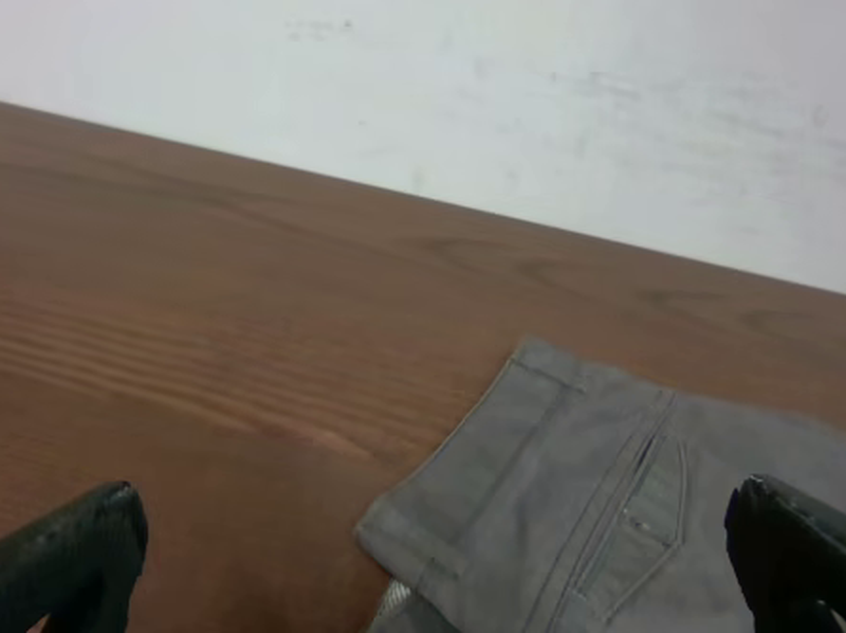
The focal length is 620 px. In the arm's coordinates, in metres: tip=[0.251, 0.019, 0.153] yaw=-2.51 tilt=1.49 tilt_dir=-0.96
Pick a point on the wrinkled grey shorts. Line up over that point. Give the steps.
Wrinkled grey shorts: pixel (551, 531)
Spot straight below the gripper: below the picture
Error right in the picture ≈ 0.094 m
Error up in the picture ≈ 0.135 m
Picture right, in the arm's axes = (cos(yaw), sin(yaw)) = (cos(-2.51), sin(-2.51)) = (-0.807, -0.590)
Picture up, in the arm's axes = (-sin(yaw), cos(yaw)) = (0.590, -0.807)
Move = error right × picture right + error up × picture up = 0.094 × (-0.807, -0.590) + 0.135 × (0.590, -0.807) = (0.004, -0.164) m
Target = tip + move = (0.251, 0.019) + (0.004, -0.164) = (0.255, -0.145) m
Length of the move = √(0.004² + (-0.164)²) = 0.164 m
Lined up before the move (within 0.02 m)? 0.164 ≥ 0.02, so no
